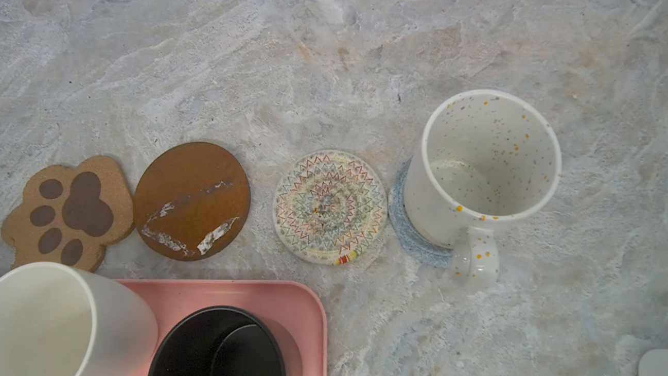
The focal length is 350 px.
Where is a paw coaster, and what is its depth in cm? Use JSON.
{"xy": [74, 215], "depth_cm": 33.6}
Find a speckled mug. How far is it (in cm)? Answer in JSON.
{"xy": [486, 166], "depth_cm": 31.1}
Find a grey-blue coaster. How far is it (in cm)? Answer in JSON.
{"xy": [431, 254], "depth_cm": 31.2}
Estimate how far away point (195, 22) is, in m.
0.412
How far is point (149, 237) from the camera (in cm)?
32.2
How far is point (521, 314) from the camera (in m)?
0.296
